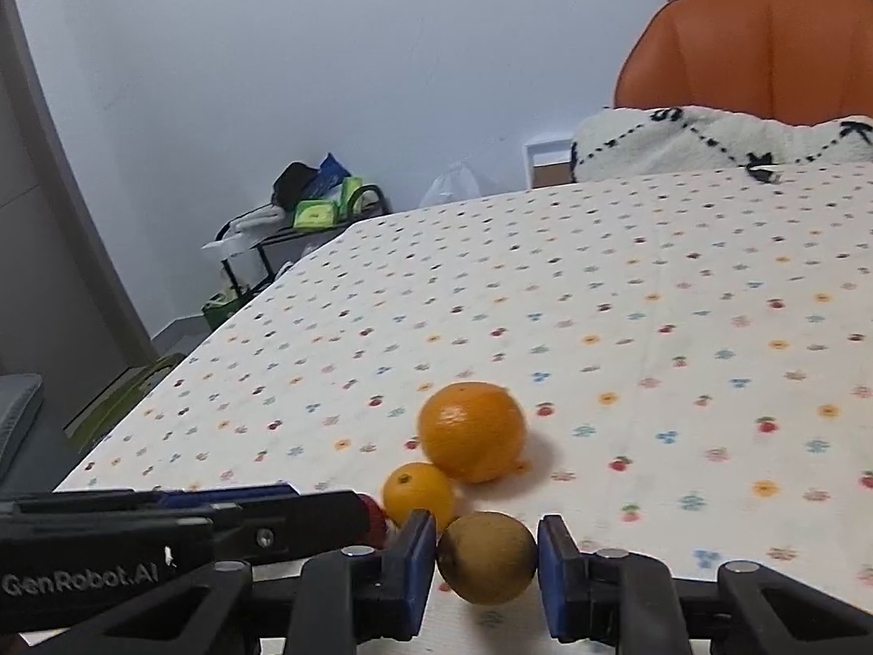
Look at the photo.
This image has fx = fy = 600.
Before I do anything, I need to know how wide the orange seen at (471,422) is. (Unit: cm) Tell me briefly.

Maybe 3.7 centimeters.

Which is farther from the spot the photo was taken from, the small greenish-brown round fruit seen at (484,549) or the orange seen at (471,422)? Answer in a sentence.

The orange sits farther back.

